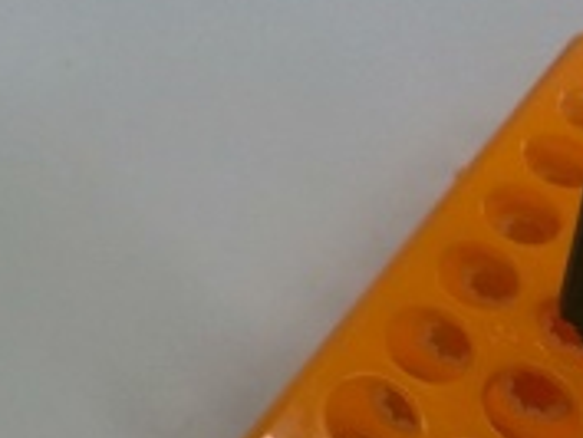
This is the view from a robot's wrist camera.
Q: Depth to the spot at 60,80, please. A rough figure will do. Reply in plain English.
A: 28 centimetres, roughly.
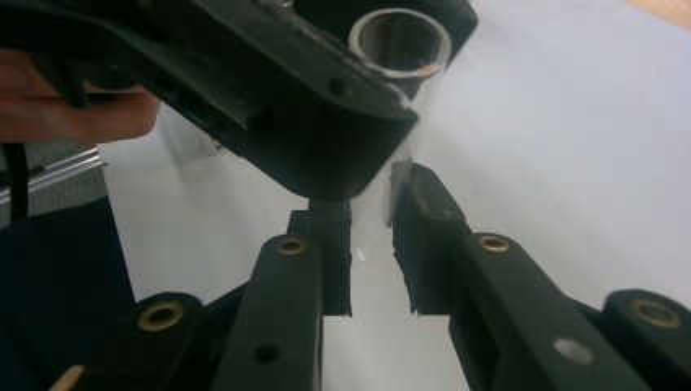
Q: Depth to the spot at 574,134, please. A rough figure will do. Reply in plain English.
A: 26 centimetres, roughly.
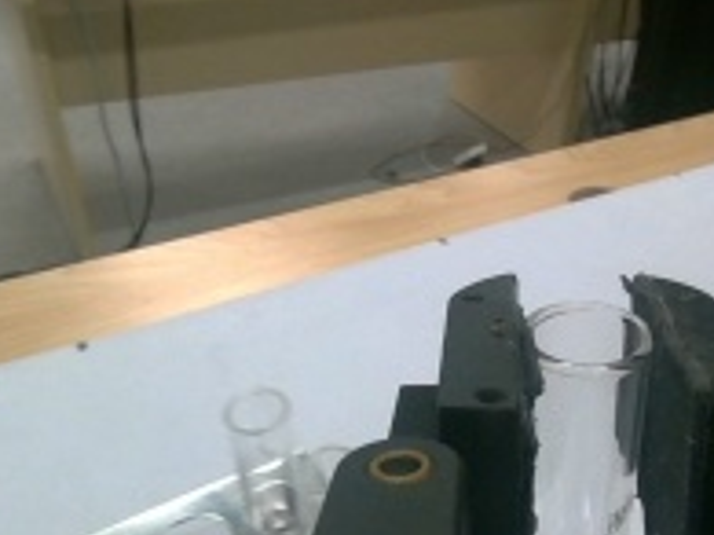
Q: Depth to the spot at 441,31, please. A rough figure will do. Reply in plain English.
A: 174 centimetres, roughly.
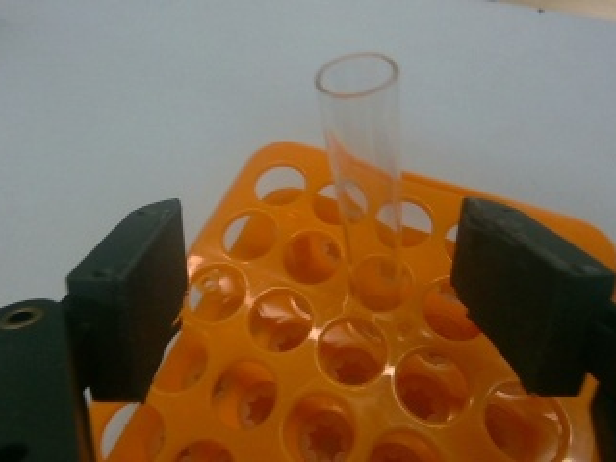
Q: Depth to the spot at 576,89, please. A rough figure will do. Reply in plain English.
A: 22 centimetres, roughly.
